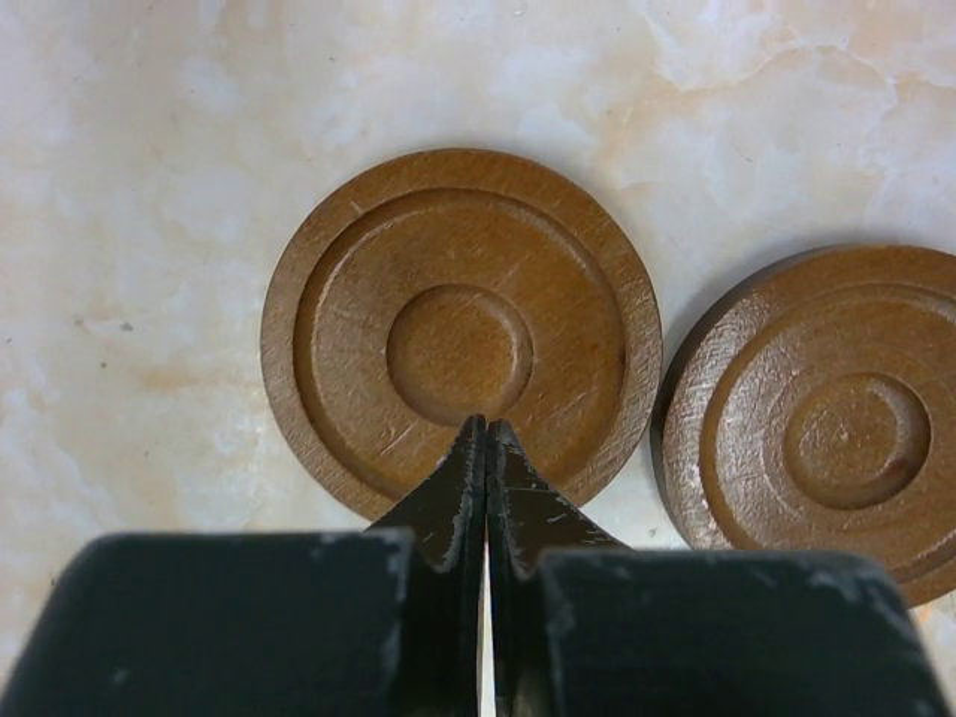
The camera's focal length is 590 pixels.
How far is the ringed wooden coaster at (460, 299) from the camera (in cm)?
16.1
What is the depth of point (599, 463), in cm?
16.5
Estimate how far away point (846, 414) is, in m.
0.163
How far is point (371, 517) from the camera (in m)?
0.169
